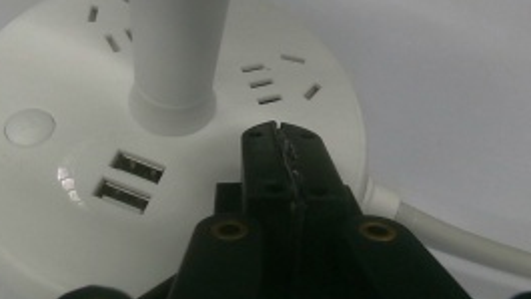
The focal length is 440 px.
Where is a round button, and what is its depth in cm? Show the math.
Pixel: (31, 127)
Edge pixels: (5, 127), (55, 127)
Apparent span = 55 − 5 = 50 px
Physical span ≈ 1.3 cm
Depth = focal length × physical span ÷ apparent span = 440 × 1.3 ÷ 50 = 11.4 cm
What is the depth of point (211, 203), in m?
0.102
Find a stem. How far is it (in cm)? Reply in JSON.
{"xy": [179, 11], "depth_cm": 7.3}
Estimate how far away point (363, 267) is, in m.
0.064
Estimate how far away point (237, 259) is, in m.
0.065
